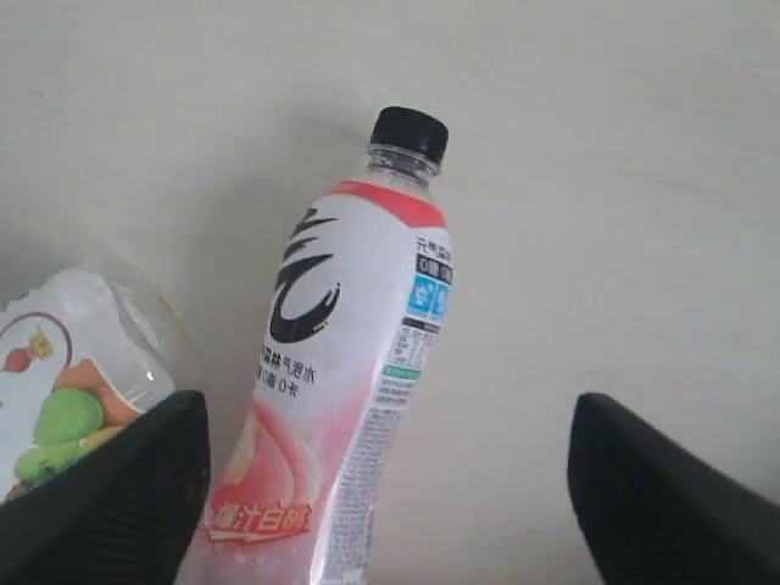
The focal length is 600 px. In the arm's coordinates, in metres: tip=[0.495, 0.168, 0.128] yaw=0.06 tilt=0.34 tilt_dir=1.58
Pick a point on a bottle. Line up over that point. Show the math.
Bottle: at (363, 280)
Going straight down, the gripper lands at: (382, 363)
Offset right in the picture ≈ -0.007 m
Offset up in the picture ≈ 0.028 m
Picture right, in the arm's axes = (cos(yaw), sin(yaw)) = (cos(0.06), sin(0.06)) = (0.998, 0.060)
Picture up, in the arm's axes = (-sin(yaw), cos(yaw)) = (-0.060, 0.998)
Move = offset right × picture right + offset up × picture up = -0.007 × (0.998, 0.060) + 0.028 × (-0.060, 0.998) = (-0.009, 0.028) m
Target = tip + move = (0.495, 0.168) + (-0.009, 0.028) = (0.486, 0.196) m
Length of the move = √((-0.009)² + 0.028²) = 0.029 m
Lined up before moving (within 0.02 m)? 0.029 ≥ 0.02, so no
